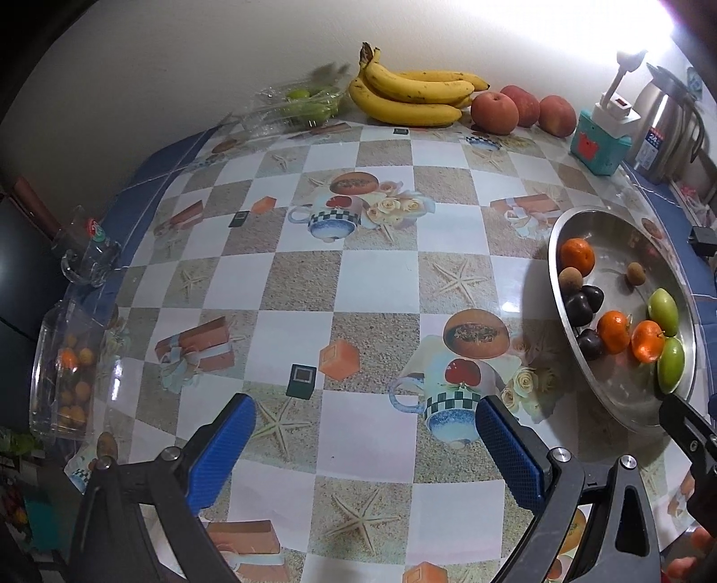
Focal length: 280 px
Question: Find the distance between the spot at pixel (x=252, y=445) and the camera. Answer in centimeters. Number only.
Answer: 17.7

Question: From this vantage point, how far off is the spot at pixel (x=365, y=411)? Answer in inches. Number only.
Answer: 7.1

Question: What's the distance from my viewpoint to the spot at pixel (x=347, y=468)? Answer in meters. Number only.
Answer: 0.166

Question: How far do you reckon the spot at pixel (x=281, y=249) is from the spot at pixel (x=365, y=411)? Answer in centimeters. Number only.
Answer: 16.7

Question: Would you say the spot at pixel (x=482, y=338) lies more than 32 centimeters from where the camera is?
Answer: no

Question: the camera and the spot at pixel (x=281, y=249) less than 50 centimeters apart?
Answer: yes

